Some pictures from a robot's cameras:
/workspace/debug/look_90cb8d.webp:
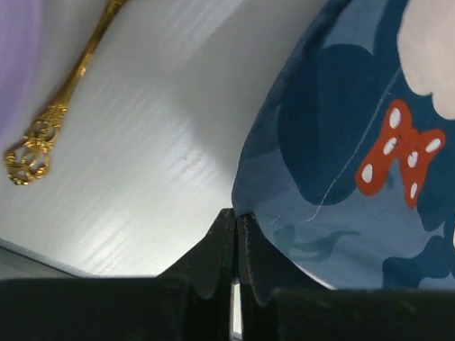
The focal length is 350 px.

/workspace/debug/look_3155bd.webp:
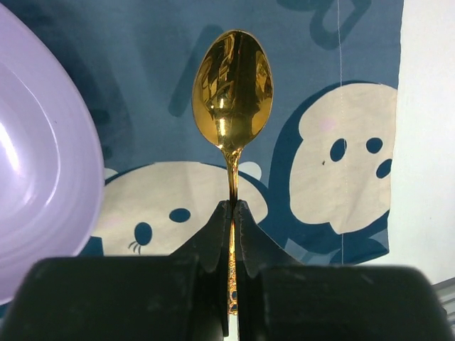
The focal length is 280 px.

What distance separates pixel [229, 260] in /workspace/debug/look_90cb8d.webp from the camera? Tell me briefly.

Its depth is about 8.9cm.

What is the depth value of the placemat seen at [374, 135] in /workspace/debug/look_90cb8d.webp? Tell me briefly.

About 19.2cm from the camera.

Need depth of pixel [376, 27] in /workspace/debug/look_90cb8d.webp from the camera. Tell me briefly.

Roughly 16.3cm from the viewpoint.

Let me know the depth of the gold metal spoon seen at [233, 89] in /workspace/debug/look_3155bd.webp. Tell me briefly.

Roughly 11.1cm from the viewpoint.

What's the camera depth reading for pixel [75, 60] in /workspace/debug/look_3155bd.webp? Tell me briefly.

15.6cm, roughly.

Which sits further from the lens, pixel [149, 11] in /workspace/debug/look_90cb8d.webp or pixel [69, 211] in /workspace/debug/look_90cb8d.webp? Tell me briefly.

Pixel [69, 211] in /workspace/debug/look_90cb8d.webp, by depth.

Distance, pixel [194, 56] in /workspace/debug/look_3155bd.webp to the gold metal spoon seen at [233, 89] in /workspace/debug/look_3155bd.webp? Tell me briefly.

roughly 7.5cm

